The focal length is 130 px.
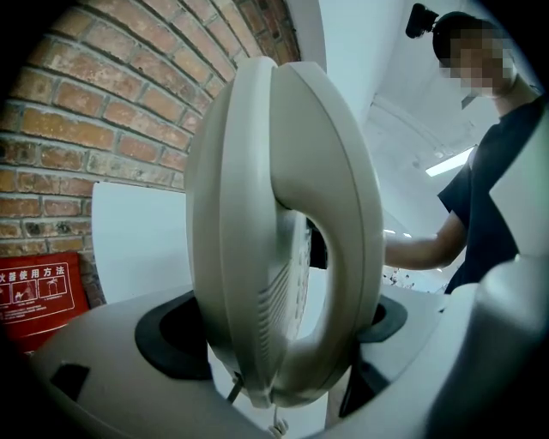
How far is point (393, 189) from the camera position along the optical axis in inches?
98.56

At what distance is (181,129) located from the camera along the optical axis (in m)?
0.260

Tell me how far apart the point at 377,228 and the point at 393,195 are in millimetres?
3781

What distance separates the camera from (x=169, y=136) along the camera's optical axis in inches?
9.72

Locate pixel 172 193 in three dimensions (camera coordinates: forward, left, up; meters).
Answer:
(0.349, 0.333, 0.078)

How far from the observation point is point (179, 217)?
0.310 metres

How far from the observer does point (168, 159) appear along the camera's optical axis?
284mm

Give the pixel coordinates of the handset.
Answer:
(283, 223)

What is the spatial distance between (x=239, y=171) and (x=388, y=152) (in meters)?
3.660

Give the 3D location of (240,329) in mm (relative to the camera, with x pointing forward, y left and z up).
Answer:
(49, 17, -53)

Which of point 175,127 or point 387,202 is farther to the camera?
point 387,202

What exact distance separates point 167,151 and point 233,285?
0.410 m

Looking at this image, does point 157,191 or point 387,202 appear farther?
point 387,202

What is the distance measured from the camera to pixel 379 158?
2.541 metres

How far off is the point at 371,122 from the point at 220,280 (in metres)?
3.172

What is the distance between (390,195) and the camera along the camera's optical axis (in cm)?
254.7

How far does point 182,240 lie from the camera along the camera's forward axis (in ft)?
0.895
